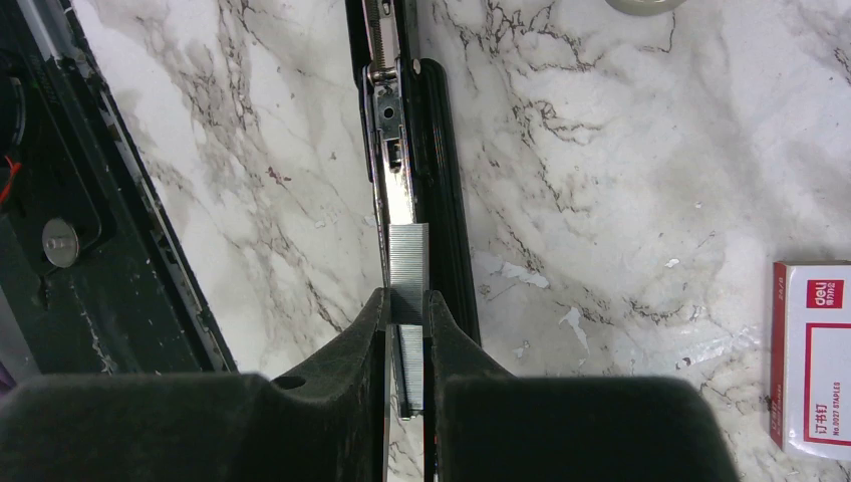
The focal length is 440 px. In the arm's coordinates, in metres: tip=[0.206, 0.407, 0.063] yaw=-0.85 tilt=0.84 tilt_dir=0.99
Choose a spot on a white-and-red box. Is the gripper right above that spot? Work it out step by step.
White-and-red box: pixel (811, 330)
Spot straight below the gripper: (440, 282)
Gap right in the picture ≈ 0.131 m
Gap up in the picture ≈ -0.013 m
Picture right, in the arm's axes = (cos(yaw), sin(yaw)) = (cos(-0.85), sin(-0.85)) = (0.660, -0.751)
Picture up, in the arm's axes = (-sin(yaw), cos(yaw)) = (0.751, 0.660)
Move = gap right * picture right + gap up * picture up = 0.131 * (0.660, -0.751) + (-0.013) * (0.751, 0.660) = (0.077, -0.107) m
Target = tip + move = (0.206, 0.407) + (0.077, -0.107) = (0.283, 0.300) m
Distance to move = sqrt(0.077^2 + (-0.107)^2) = 0.132 m
Lined up (within 0.02 m)? 0.132 >= 0.02, so no
